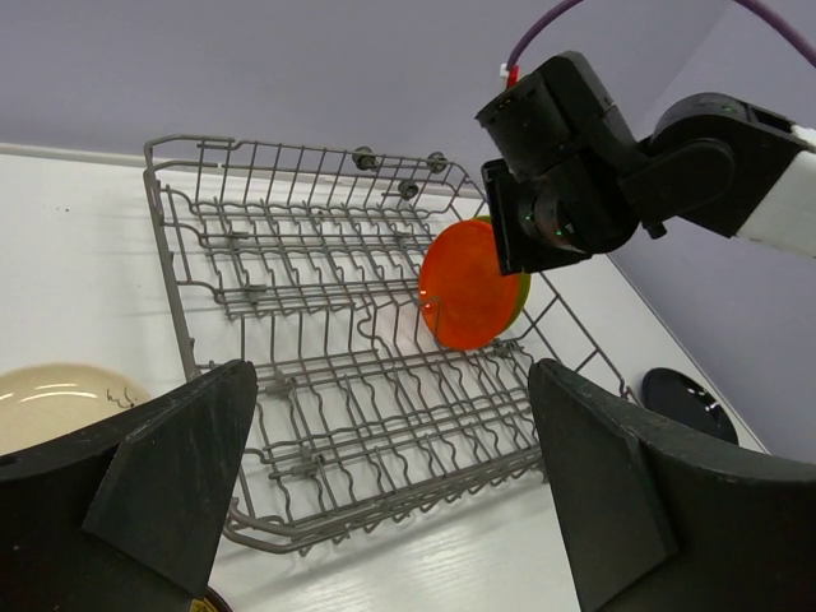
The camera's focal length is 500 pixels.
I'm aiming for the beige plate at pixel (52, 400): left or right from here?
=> Left
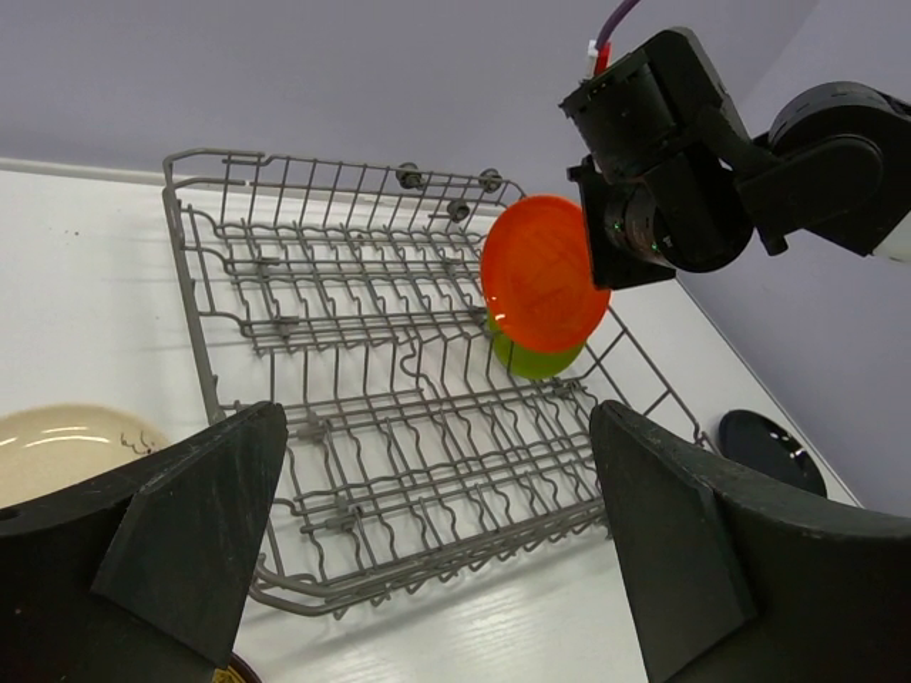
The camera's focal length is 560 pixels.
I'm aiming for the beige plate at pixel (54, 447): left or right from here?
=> Left
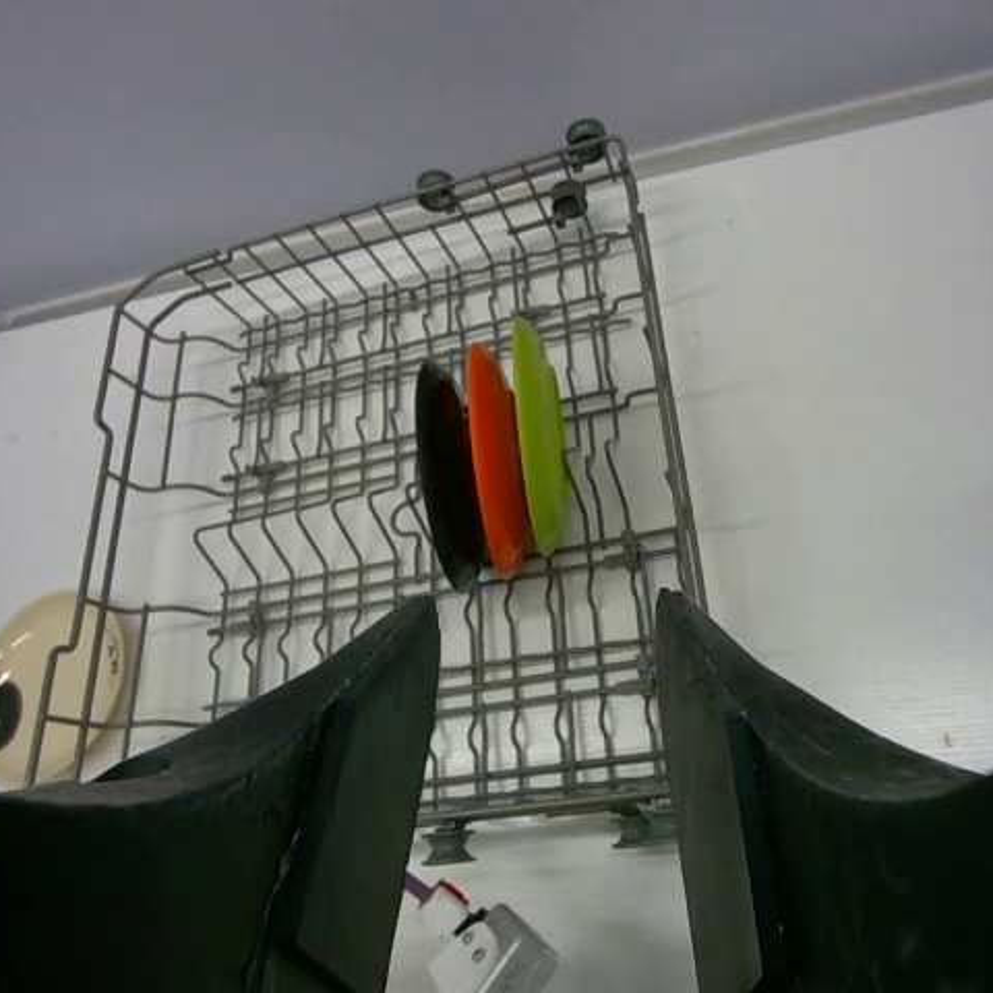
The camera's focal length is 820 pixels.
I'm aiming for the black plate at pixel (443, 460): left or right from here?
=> Left
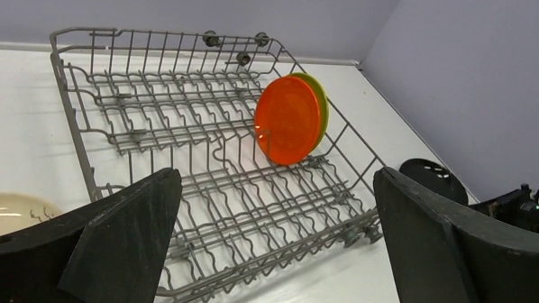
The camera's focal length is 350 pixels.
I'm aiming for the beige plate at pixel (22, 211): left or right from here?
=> Left
